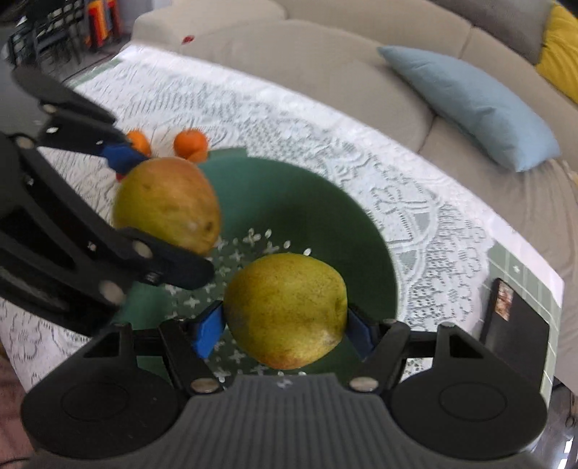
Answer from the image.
[request] From this photo, how wide is the pear at (285, 303), in cm? Return JSON.
[reply] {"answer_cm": 6}
[request] Out of the phone at (506, 337) and the blue cushion at (462, 93), which one is the farther away? Return JSON.
[reply] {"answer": "blue cushion"}
[request] Which of these is closer to the viewer: the pear at (285, 303) or the green bowl at (275, 206)? Return JSON.
[reply] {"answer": "pear"}
